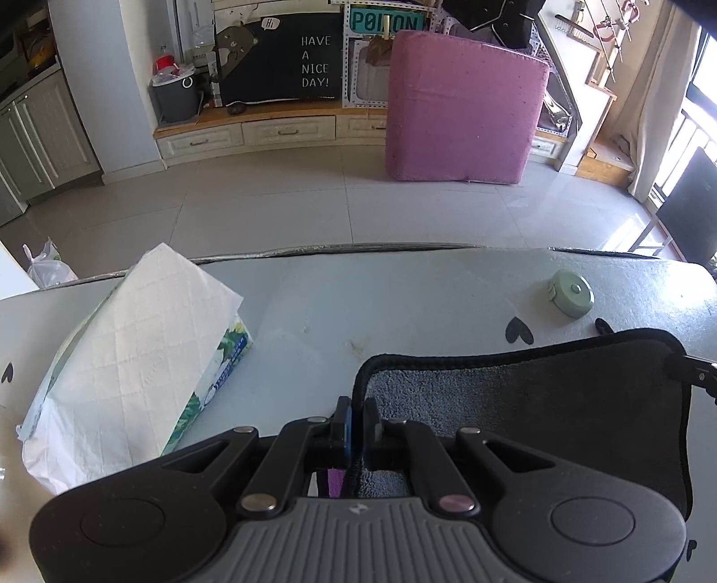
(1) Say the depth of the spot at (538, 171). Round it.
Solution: It's roughly 1.7m from the lens.
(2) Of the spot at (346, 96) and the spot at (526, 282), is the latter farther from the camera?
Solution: No
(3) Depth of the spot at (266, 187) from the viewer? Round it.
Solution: Around 1.4m.
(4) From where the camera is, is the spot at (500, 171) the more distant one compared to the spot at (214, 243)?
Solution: Yes
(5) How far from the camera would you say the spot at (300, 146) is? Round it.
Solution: Around 1.6m.
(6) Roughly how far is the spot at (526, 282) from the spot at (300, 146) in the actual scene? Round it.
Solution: About 1.6m, straight-line.
